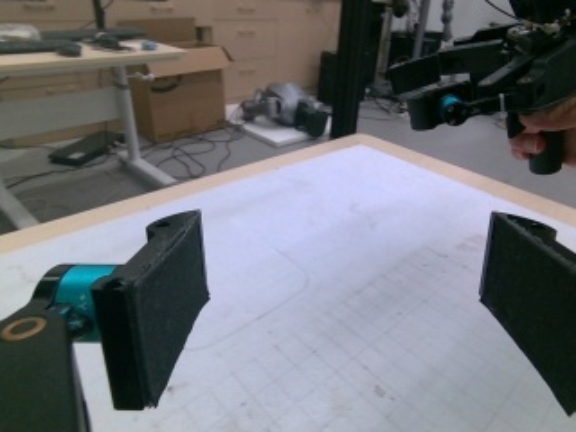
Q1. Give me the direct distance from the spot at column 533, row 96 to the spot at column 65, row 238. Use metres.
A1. 0.442 metres

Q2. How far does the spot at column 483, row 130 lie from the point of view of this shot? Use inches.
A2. 121.1 inches

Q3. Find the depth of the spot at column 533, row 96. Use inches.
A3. 8.5 inches

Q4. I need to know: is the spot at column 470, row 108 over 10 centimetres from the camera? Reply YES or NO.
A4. YES

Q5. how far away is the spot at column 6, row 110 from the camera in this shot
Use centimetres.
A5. 159.6 centimetres

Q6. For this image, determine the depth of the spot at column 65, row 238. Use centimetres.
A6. 42.7 centimetres

